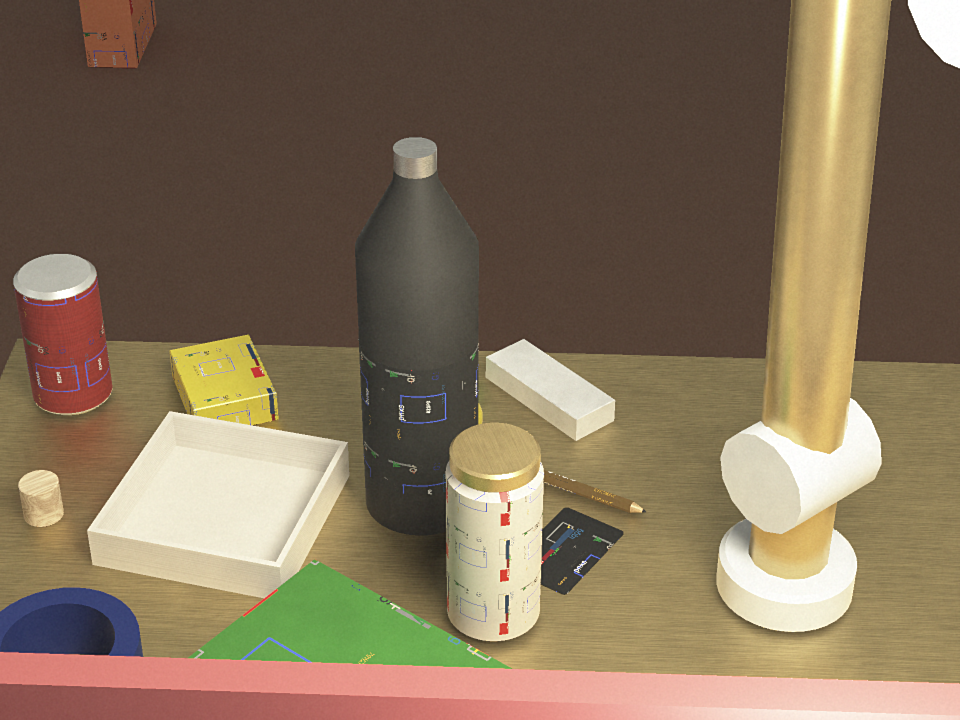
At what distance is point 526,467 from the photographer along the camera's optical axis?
3.964 feet

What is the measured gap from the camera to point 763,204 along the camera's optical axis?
363.4 centimetres

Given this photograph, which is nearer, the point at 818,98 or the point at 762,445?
the point at 818,98

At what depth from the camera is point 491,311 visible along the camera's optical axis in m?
3.315

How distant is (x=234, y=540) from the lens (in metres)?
1.374

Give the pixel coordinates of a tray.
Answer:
(220,505)

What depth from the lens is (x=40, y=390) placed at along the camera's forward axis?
1.494 meters

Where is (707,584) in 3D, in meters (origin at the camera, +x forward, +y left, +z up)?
(1.340, -0.168, -0.166)

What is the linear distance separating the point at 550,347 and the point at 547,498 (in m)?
1.807

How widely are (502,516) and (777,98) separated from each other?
2.950 m

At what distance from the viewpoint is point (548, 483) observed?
1.432 metres

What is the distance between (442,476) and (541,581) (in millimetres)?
107

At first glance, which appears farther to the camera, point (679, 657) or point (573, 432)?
point (573, 432)

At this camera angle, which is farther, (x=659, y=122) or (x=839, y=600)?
(x=659, y=122)

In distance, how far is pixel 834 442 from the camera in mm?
1230

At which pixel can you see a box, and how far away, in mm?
[224, 381], 1498 mm

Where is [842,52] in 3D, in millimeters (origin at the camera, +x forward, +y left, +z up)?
(1068, -214, 181)

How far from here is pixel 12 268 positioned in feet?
11.253

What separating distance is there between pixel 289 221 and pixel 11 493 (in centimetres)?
218.4
